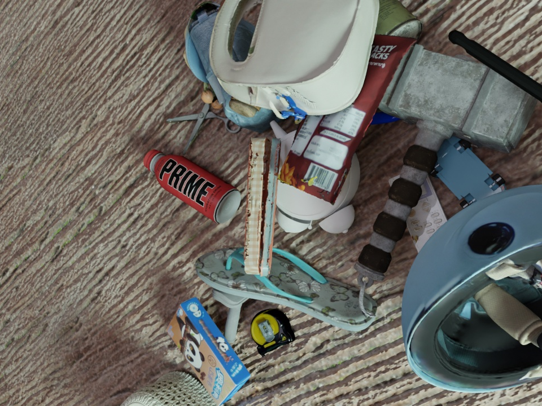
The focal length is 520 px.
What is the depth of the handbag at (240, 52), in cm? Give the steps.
Edge pixels: (212, 2), (241, 127)
True size across the line of sight: about 18.9 cm
Size in the image = sqrt((241 - 212)^2 + (127 - 2)^2) = 128 px
Distance from the camera = focal length * true size / size in the image = 520 * 18.9 / 128 = 76.8 cm
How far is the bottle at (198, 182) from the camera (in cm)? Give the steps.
Edge pixels: (144, 156), (236, 212)
True size across the line of sight: about 17.2 cm
Size in the image = sqrt((236 - 144)^2 + (212 - 156)^2) = 108 px
Distance from the camera = focal length * true size / size in the image = 520 * 17.2 / 108 = 82.8 cm
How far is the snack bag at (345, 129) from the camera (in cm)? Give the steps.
Edge pixels: (385, 35), (305, 193)
True size across the line of sight: about 21.5 cm
Size in the image = sqrt((385 - 305)^2 + (193 - 35)^2) = 177 px
Distance from the camera = focal length * true size / size in the image = 520 * 21.5 / 177 = 63.2 cm
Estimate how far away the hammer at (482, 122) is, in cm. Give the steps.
Edge pixels: (478, 64), (362, 295)
True size across the line of sight: about 31.5 cm
Size in the image = sqrt((478 - 362)^2 + (295 - 64)^2) = 258 px
Distance from the camera = focal length * true size / size in the image = 520 * 31.5 / 258 = 63.5 cm
